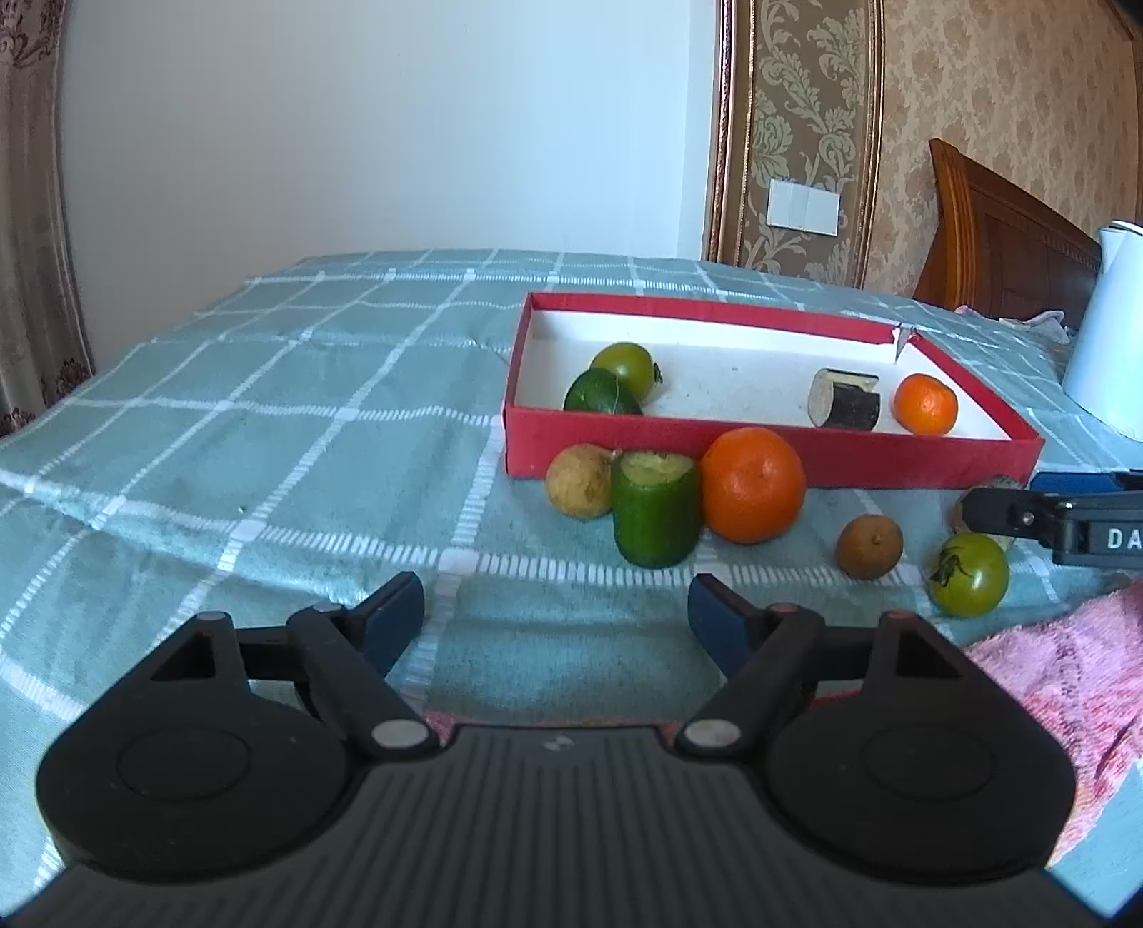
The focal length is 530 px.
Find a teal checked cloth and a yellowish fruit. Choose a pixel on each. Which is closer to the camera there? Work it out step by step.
Teal checked cloth: pixel (286, 399), depth ~ 28.8 cm
Yellowish fruit: pixel (580, 479), depth ~ 19.4 cm
Comparison: 19.4 < 28.8
Closer to the camera: yellowish fruit
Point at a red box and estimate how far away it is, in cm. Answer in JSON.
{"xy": [839, 467], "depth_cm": 22.1}
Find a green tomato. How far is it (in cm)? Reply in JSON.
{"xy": [969, 574], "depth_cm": 14.4}
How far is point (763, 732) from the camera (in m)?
0.06
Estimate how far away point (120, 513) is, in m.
0.18
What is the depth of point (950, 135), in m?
0.86
